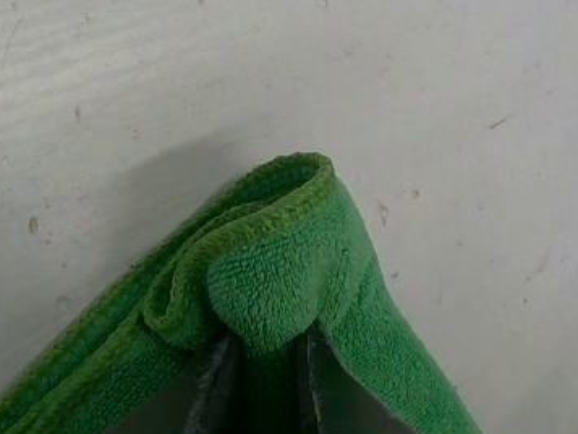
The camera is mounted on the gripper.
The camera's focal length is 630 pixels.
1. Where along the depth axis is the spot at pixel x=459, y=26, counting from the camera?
21.4 centimeters
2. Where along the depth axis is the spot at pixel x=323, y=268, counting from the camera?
14.2 centimeters
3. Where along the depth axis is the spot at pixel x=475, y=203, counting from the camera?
21.8 centimeters
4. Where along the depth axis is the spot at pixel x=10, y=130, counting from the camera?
13.9 centimeters
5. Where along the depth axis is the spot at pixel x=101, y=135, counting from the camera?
14.9 centimeters
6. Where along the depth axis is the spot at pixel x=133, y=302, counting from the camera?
14.9 centimeters
